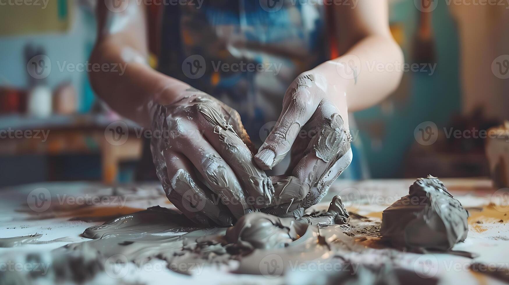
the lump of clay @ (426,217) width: 7 cm
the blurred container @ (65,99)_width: 7 cm
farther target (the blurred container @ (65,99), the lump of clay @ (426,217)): the blurred container
